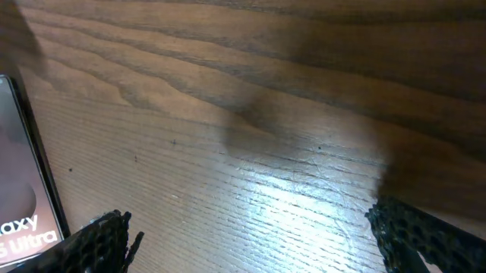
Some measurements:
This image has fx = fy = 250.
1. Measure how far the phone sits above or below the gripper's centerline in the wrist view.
About 9.7cm down.
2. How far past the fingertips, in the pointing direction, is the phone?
9.2cm forward.
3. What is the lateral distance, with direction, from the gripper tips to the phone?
Probably 18.6cm left.
